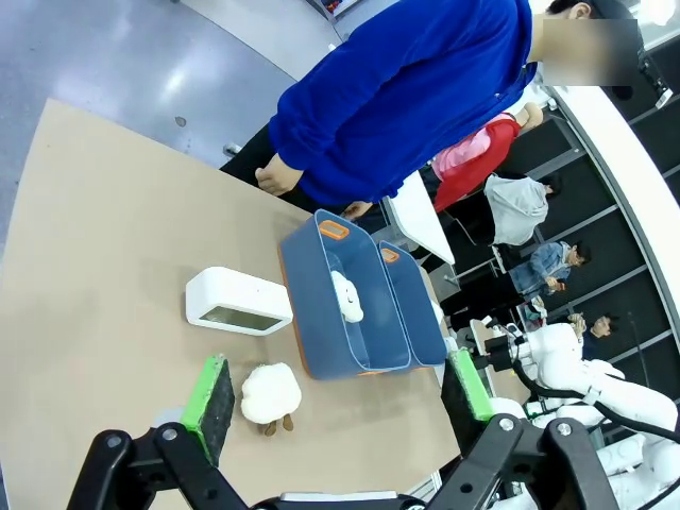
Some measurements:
The photo places pixel [240, 128] at a depth of 217.4cm.
Relative to the camera, pixel [53, 36] sits at a depth of 119.9cm.
Pixel [176, 269] appears at a camera distance of 46.1cm.
Pixel [393, 454] sits 66.6cm from the camera.
Pixel [168, 371] appears at a camera distance of 38.8cm.
The camera sees pixel [134, 290] at a depth of 39.5cm.
The distance separating pixel [579, 218] and pixel [240, 128] is roughly 405.5cm.
The range from the camera to pixel [579, 218] is 410.5cm.
